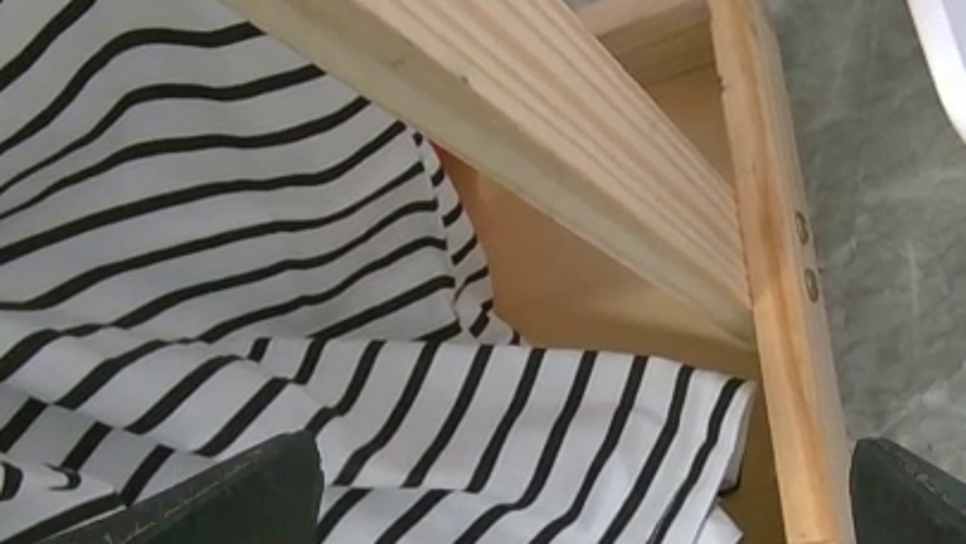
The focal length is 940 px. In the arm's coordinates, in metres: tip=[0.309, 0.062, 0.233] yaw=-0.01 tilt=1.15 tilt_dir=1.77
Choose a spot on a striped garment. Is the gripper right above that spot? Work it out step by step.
Striped garment: at (189, 254)
Where the gripper would land: (832, 512)
Error right in the image ≈ -0.186 m
Error up in the image ≈ 0.084 m
Image right, in the arm's axes = (cos(yaw), sin(yaw)) = (cos(-0.01), sin(-0.01)) = (1.000, -0.010)
Image up, in the arm's axes = (-sin(yaw), cos(yaw)) = (0.010, 1.000)
Move = error right · image right + error up · image up = -0.186 · (1.000, -0.010) + 0.084 · (0.010, 1.000) = (-0.185, 0.086) m
Target = tip + move = (0.309, 0.062) + (-0.185, 0.086) = (0.124, 0.148) m
Distance to move = √((-0.185)² + 0.086²) = 0.204 m
Lined up (within 0.02 m)? 0.204 ≥ 0.02, so no
